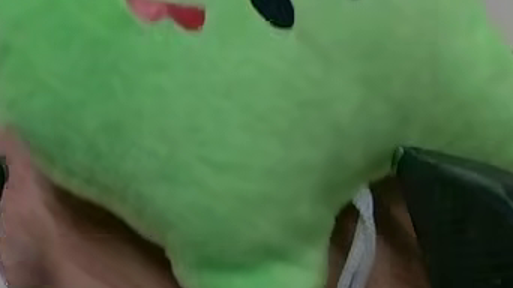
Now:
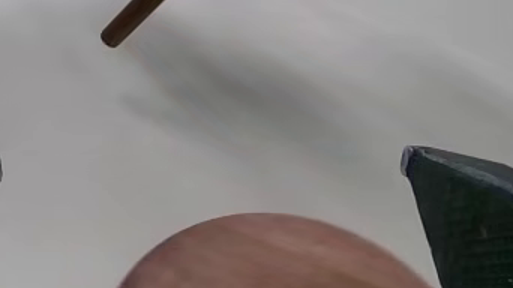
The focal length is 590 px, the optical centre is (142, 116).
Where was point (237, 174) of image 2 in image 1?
out of view
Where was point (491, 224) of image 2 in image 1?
on the gripper
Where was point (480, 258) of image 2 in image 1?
on the gripper
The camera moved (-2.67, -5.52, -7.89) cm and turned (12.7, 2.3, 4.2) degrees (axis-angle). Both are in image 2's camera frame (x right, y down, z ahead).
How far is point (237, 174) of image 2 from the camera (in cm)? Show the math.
Match in image 1: out of view, so can't triangulate
Depth ≈ 29.9 cm
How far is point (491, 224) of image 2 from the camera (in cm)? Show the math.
Match in image 1: it moves with the camera, so can't triangulate
Depth ≈ 7.8 cm
